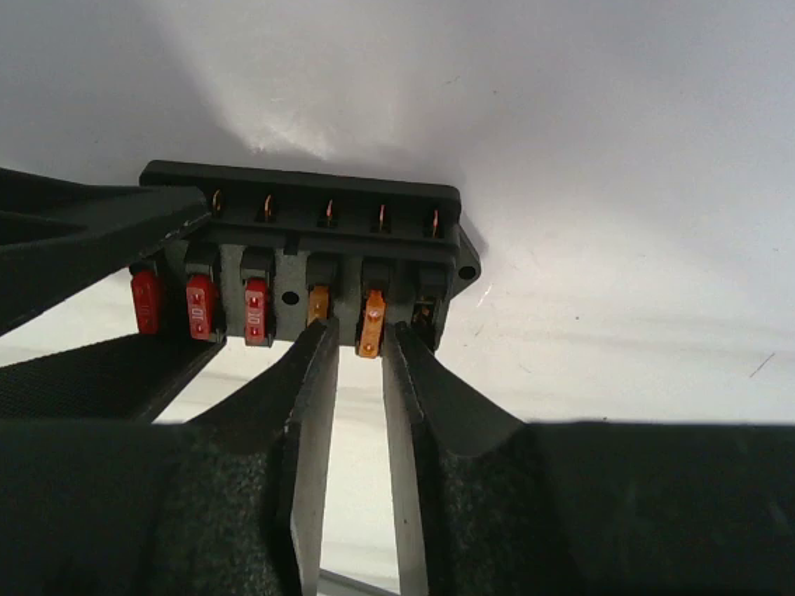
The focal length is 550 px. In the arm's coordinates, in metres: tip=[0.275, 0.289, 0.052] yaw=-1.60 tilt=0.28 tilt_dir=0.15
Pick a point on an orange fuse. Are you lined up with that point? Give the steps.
Orange fuse: at (370, 323)
Where the gripper would land: (351, 315)
Error right in the picture: about 0.006 m
Error up in the picture: about 0.002 m
Picture right, in the arm's axes = (cos(yaw), sin(yaw)) = (cos(-1.60), sin(-1.60)) = (-0.029, -1.000)
Picture up, in the arm's axes = (-sin(yaw), cos(yaw)) = (1.000, -0.029)
Move = error right * picture right + error up * picture up = 0.006 * (-0.029, -1.000) + 0.002 * (1.000, -0.029) = (0.002, -0.006) m
Target = tip + move = (0.275, 0.289) + (0.002, -0.006) = (0.277, 0.283) m
Distance to move = sqrt(0.002^2 + (-0.006)^2) = 0.006 m
Lined up (within 0.02 m)? 0.006 < 0.02, so yes
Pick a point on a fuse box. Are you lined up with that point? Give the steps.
Fuse box: at (303, 240)
Where the gripper would land: (351, 315)
Error right in the picture: about -0.013 m
Error up in the picture: about 0.021 m
Picture right, in the arm's axes = (cos(yaw), sin(yaw)) = (cos(-1.60), sin(-1.60)) = (-0.029, -1.000)
Picture up, in the arm's axes = (-sin(yaw), cos(yaw)) = (1.000, -0.029)
Move = error right * picture right + error up * picture up = -0.013 * (-0.029, -1.000) + 0.021 * (1.000, -0.029) = (0.021, 0.012) m
Target = tip + move = (0.275, 0.289) + (0.021, 0.012) = (0.296, 0.301) m
Distance to move = sqrt(0.021^2 + 0.012^2) = 0.024 m
Lined up (within 0.02 m)? 0.024 >= 0.02, so no
